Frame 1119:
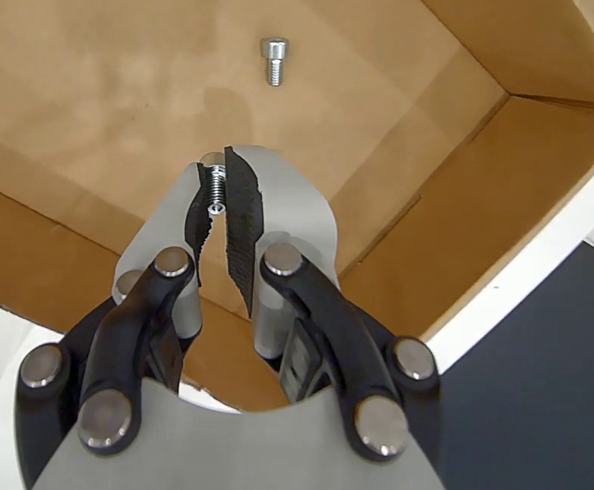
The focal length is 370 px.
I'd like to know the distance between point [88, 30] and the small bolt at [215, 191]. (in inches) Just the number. 4
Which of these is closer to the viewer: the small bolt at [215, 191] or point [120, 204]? small bolt at [215, 191]
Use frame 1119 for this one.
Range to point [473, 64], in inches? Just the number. 7
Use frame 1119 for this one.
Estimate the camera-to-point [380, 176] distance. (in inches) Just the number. 8
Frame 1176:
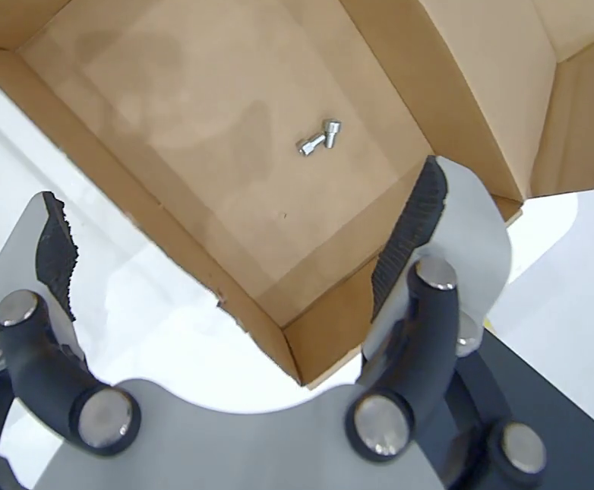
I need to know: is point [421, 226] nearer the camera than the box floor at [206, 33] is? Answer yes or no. yes
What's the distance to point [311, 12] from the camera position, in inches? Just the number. 10
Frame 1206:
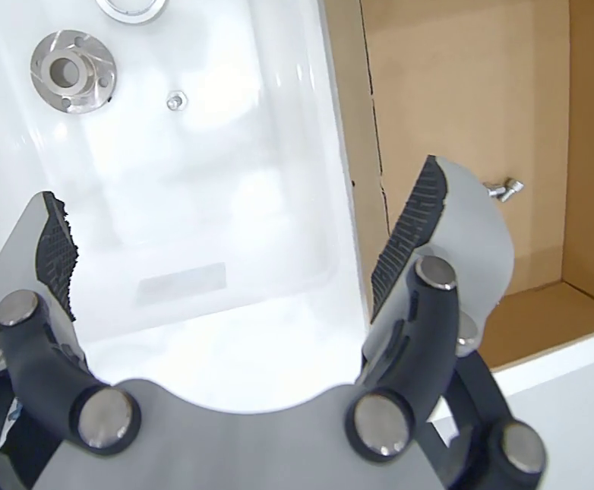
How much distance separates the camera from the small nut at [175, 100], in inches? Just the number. 10
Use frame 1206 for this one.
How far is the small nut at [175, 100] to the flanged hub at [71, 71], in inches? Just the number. 3
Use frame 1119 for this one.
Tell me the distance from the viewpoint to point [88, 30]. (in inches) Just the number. 5
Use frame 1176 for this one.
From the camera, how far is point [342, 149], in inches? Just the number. 12
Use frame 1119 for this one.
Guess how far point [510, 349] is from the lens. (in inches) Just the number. 35
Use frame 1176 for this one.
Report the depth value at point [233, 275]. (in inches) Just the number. 12
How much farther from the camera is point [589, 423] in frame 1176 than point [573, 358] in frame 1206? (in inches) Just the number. 14
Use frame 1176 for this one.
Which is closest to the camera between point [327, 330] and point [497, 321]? point [327, 330]
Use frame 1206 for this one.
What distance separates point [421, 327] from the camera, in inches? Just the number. 3
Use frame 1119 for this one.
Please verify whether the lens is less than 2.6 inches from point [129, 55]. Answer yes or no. no
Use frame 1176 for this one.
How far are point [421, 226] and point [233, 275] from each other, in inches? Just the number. 9
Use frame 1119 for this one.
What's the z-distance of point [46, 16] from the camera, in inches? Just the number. 5
